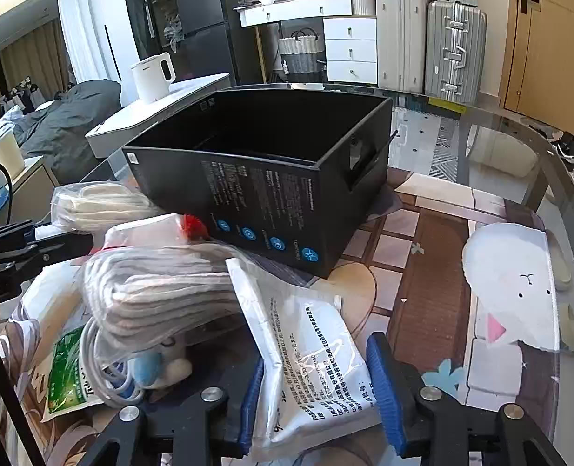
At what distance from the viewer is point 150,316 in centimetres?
9.8

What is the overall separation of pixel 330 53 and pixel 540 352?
200.1 cm

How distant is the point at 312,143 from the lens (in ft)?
0.812

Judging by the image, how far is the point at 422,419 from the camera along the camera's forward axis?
6.0 cm

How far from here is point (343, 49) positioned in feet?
5.154

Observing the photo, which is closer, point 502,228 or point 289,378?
point 289,378

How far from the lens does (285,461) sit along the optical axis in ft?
0.312

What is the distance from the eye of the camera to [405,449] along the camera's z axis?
2.05 inches

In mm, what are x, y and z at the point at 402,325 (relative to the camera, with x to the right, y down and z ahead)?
(60, 48, 135)

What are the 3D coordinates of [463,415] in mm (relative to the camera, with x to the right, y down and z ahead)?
(47, 48, 54)

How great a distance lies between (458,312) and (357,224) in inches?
3.47

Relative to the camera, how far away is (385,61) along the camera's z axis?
1479 mm

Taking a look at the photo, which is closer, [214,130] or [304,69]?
[214,130]

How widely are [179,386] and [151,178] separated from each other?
0.153 metres

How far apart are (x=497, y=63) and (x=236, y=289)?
236.1 cm

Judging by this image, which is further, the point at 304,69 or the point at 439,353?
the point at 304,69

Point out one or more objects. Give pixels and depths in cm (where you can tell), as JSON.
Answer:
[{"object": "green packet", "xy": [67, 367]}, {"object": "white cable", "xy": [106, 367]}, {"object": "printed mat", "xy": [506, 301], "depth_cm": 13.0}, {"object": "open black box", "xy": [270, 171], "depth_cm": 13.6}]

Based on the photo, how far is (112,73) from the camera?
2571 millimetres
